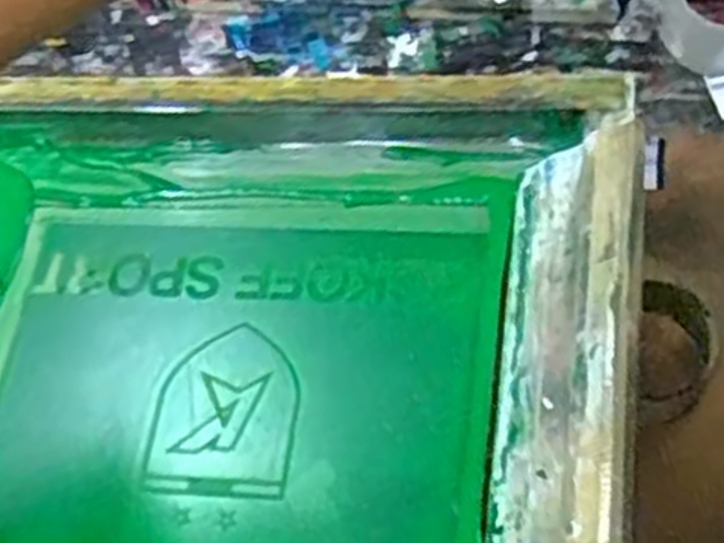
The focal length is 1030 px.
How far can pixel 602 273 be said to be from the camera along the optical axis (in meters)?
0.543

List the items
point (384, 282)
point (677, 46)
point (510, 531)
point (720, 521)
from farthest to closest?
point (677, 46) > point (384, 282) > point (720, 521) > point (510, 531)

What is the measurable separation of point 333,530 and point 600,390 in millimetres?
186

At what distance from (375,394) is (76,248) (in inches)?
9.48

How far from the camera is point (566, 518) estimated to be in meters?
0.503

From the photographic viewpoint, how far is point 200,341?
0.675m

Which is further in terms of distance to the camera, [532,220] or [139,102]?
[139,102]

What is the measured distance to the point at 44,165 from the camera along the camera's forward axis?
0.769 metres

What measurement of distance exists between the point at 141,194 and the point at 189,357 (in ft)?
0.446

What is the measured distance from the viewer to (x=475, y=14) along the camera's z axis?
2.607ft

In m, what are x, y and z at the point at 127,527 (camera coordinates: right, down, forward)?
(-0.136, 0.150, 0.626)

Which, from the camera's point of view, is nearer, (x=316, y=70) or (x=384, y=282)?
(x=384, y=282)

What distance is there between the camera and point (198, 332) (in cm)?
67.9

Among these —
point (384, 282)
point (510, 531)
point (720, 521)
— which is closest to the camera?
point (510, 531)

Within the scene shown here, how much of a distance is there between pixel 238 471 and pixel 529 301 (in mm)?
202

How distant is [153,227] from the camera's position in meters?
0.728

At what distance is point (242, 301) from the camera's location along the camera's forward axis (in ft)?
2.238

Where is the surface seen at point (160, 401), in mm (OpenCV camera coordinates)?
(-124, 81, 662)

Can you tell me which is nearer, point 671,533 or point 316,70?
point 671,533

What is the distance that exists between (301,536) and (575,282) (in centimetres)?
21.5

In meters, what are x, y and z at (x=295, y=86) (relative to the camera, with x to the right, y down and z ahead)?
(-0.043, -0.124, 0.708)

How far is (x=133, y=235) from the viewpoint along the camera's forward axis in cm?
72.9

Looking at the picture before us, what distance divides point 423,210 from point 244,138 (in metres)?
0.143
